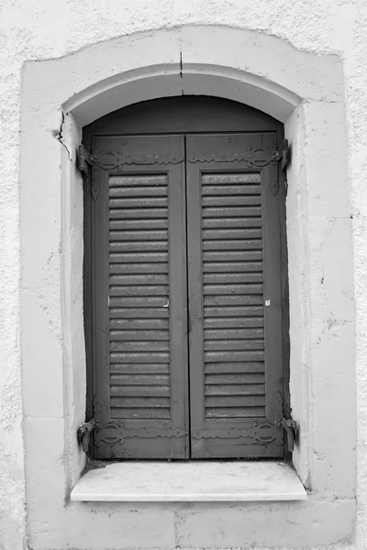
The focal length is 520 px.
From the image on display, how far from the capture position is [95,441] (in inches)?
122

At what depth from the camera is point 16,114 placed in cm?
285

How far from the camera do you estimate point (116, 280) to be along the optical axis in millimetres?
3104

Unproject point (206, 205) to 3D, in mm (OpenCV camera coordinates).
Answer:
(139, -411, 3096)

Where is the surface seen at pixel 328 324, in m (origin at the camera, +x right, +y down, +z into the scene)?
(0.77, 0.26, 2.77)

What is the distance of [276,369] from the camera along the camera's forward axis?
3055 millimetres

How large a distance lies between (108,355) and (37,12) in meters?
1.97

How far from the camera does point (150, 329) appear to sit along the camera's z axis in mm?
3088

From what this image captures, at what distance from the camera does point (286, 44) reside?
2.81 metres

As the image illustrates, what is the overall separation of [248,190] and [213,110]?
0.53 m

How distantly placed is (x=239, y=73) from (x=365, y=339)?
1.58 m

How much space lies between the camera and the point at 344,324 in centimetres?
276

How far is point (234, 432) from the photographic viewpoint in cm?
305

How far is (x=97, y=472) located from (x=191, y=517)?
1.91 ft

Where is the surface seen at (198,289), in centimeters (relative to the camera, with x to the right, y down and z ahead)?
(9, 8, 307)

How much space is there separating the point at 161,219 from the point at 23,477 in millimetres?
1620

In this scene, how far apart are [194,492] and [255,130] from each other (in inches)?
81.5

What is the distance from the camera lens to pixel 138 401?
3090 mm
